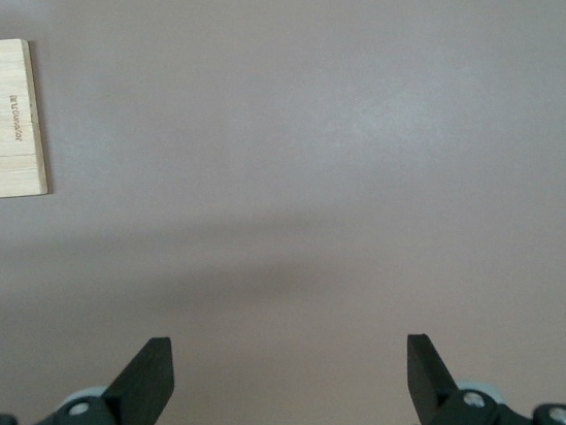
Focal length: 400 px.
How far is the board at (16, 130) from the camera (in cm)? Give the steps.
Physical size ≈ 23.9 cm
Opposite edges: (16, 39), (16, 196)
Size in the image = 196 − 39 = 157 px
Depth = focal length × physical size ÷ size in the image = 400 × 23.9 ÷ 157 = 60.9 cm
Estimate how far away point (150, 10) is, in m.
0.607
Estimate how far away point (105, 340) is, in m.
0.655
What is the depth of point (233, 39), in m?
0.608
